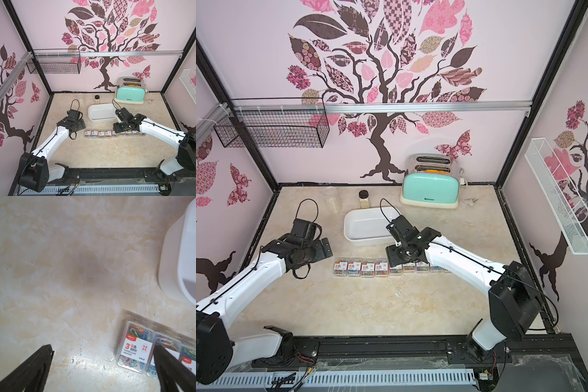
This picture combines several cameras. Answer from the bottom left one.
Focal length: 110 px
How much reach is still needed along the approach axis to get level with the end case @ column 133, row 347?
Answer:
5.6 cm
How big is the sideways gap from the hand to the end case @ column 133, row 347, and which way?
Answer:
Right 5.4 cm
